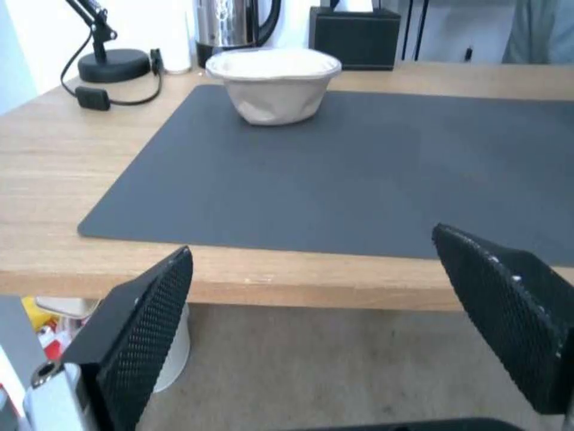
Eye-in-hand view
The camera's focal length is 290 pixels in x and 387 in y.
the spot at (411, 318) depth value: 47.5 inches
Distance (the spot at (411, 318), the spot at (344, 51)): 34.5 inches
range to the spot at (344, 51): 27.5 inches
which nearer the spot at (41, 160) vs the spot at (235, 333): the spot at (41, 160)
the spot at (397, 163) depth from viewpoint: 15.4 inches
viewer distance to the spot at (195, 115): 19.7 inches
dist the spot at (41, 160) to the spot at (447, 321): 53.1 inches
